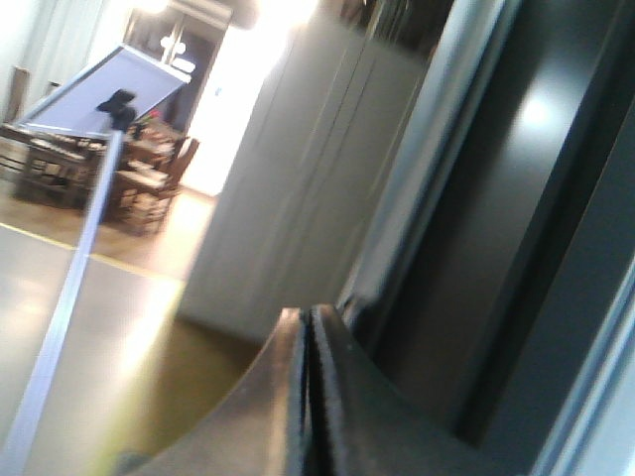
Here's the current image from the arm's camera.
[request] how far away is the surface at <340, 85> from the camera in this shot
[reply] 2.49 metres
[request] Would the surface at <99, 407> be more than 1 metre from the camera in this shot? Yes or no?
[reply] Yes
[request] What's the length of the vector from the surface at <99, 407> to the surface at <333, 409>?
[reply] 2.14 metres
[request] In this image, which is closer: the surface at <336, 341> or the surface at <348, 111>?
[reply] The surface at <336, 341>
[request] In this image, which is closer: the surface at <307, 80> or the surface at <333, 409>?
[reply] The surface at <333, 409>
[request] Distance, the surface at <336, 341> to the surface at <307, 80>?
[reply] 2.49 metres
[request] Tell me how far it is between the surface at <133, 388> and the surface at <348, 111>.
[reply] 1.66 metres
